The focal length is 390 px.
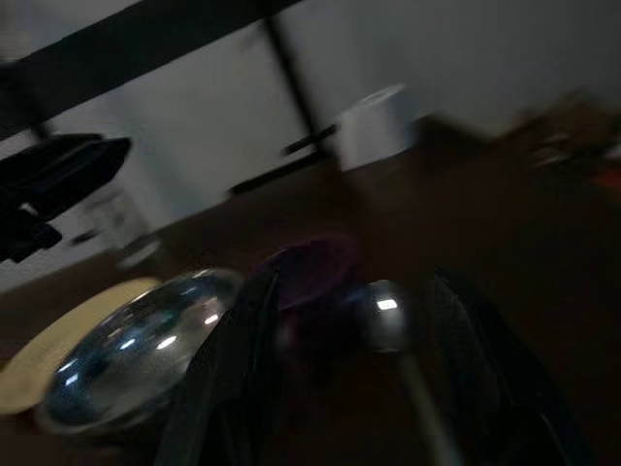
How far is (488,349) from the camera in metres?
0.075

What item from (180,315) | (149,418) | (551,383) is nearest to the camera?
(551,383)

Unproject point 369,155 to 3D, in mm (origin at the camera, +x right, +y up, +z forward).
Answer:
(95, 116, 634)

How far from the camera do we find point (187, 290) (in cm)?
34.1

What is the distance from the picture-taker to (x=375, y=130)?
618 mm

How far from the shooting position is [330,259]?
293mm

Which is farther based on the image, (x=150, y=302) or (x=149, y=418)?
(x=150, y=302)

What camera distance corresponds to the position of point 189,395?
0.224ft

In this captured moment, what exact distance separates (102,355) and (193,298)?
0.082 metres

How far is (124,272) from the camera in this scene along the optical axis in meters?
0.629

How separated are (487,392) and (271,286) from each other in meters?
0.050

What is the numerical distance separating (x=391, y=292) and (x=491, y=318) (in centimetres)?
20.2

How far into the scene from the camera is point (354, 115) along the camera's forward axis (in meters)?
0.621

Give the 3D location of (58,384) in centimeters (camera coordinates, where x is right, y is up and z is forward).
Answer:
(-18.1, -11.2, 28.3)

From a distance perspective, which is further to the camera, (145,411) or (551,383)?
(145,411)

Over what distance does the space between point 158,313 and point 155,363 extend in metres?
0.044

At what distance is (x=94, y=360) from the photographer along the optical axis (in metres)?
0.312

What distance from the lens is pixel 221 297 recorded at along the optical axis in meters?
0.327

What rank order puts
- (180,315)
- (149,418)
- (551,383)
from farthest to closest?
(180,315) → (149,418) → (551,383)

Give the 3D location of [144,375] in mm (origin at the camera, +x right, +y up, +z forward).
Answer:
(-130, -115, 308)

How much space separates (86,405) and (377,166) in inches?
18.80

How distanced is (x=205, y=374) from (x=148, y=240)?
66.7 cm

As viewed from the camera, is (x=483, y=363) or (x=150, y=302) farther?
(x=150, y=302)
